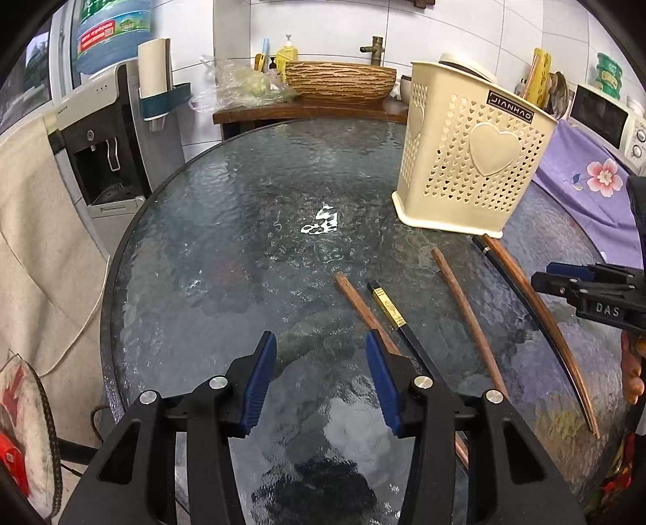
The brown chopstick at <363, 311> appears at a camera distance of 160 millimetres.
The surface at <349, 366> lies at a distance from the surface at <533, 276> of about 188 millimetres.
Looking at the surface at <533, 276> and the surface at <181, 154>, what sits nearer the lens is the surface at <533, 276>.
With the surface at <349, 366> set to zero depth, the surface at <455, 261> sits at 64 millimetres.
